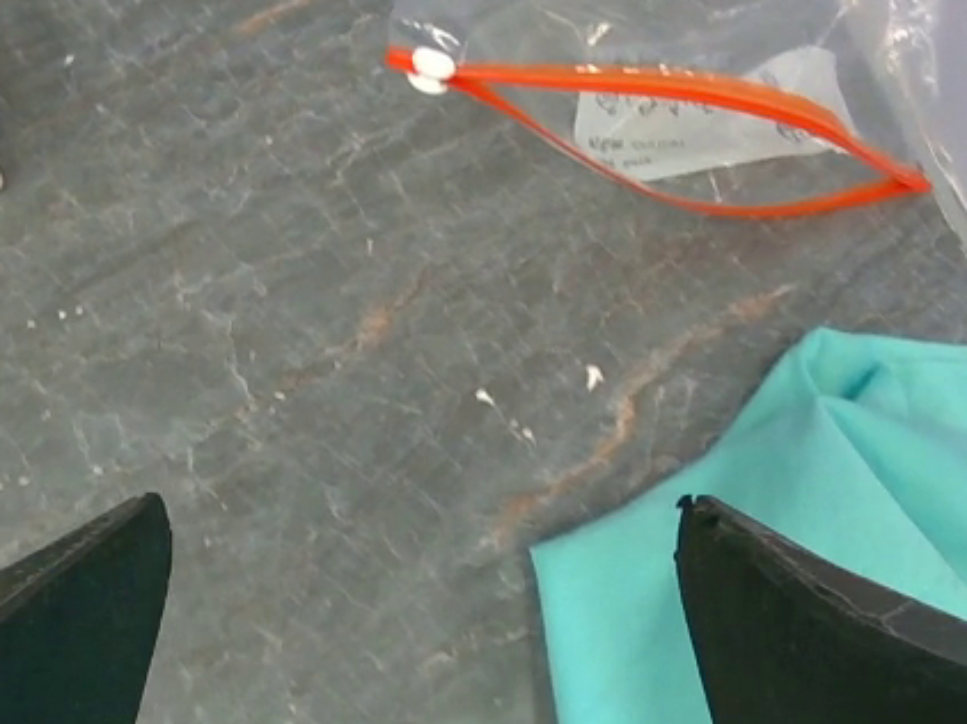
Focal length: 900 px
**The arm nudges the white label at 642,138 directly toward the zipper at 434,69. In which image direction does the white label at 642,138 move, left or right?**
left

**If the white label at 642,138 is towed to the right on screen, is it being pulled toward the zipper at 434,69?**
no

